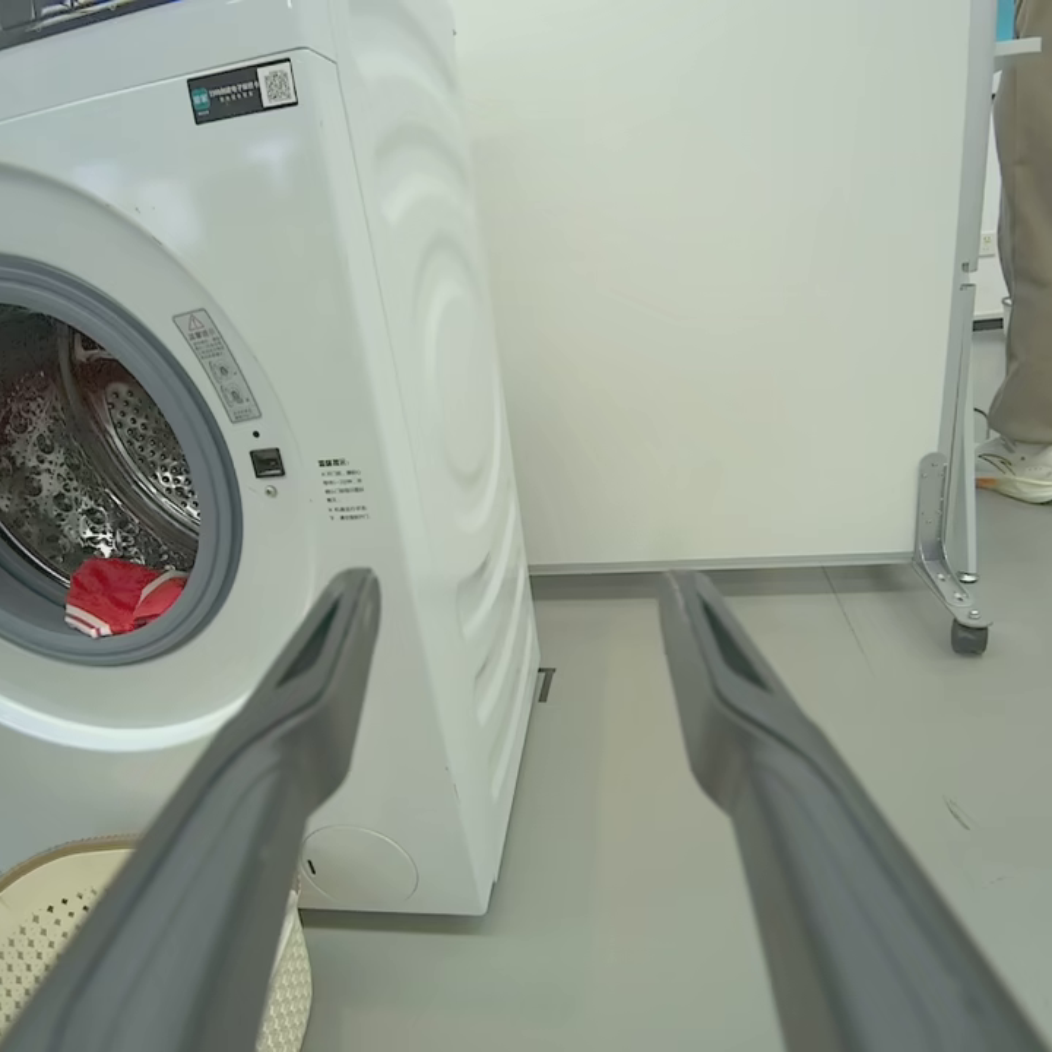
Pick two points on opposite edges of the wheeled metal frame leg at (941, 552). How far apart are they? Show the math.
Physical size ≈ 26.1 cm
Edge pixels: (920, 469), (968, 653)
Size in the image = √((968 - 920)² + (653 - 469)²) = 190 px
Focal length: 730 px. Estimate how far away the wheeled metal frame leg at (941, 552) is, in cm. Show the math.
Depth = focal length × physical size / size in the image = 730 × 26.1 / 190 = 100.3 cm
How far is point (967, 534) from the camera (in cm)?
105.2
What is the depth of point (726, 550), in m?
1.102
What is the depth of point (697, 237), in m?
0.903
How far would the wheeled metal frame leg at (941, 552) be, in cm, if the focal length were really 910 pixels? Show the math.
Depth = focal length × physical size / size in the image = 910 × 26.1 / 190 = 125.0 cm
